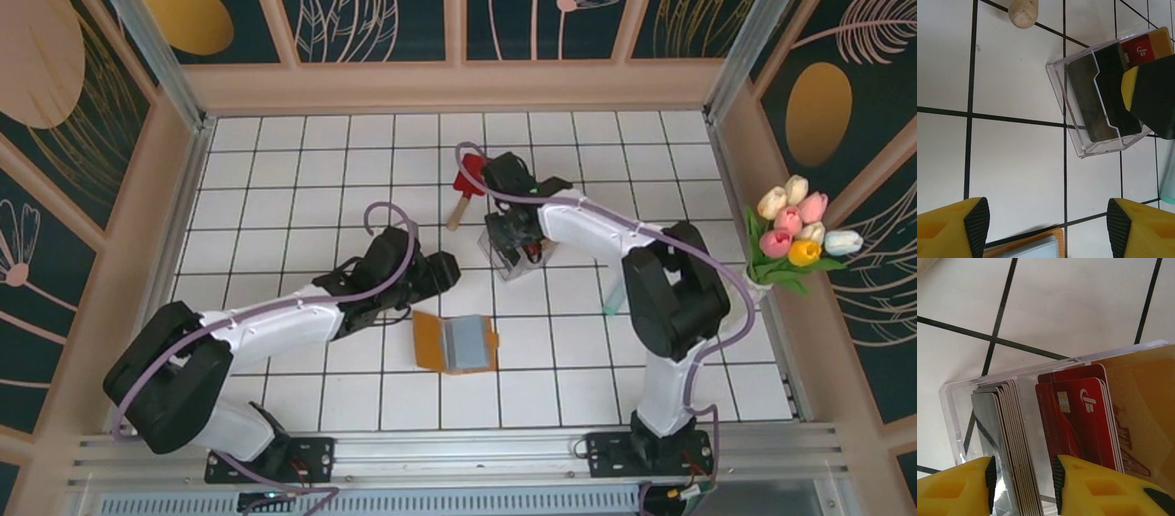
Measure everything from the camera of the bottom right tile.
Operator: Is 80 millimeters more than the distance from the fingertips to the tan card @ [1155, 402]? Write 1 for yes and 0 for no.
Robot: 1
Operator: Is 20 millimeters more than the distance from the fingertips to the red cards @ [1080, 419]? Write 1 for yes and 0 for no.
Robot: 0
